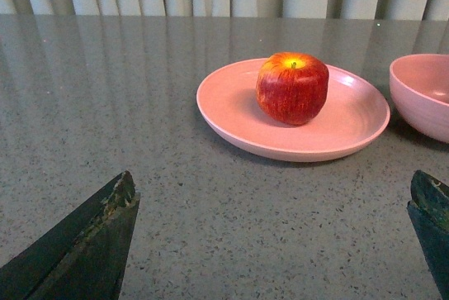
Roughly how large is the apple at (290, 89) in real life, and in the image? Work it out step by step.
Real span ~ 7.2 cm
Opposite edges: (286, 123), (296, 52)
Apparent span = sqrt((296 - 286)**2 + (123 - 52)**2) = 72 px
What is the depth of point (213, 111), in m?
0.336
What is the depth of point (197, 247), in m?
0.214
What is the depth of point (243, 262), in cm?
20.6
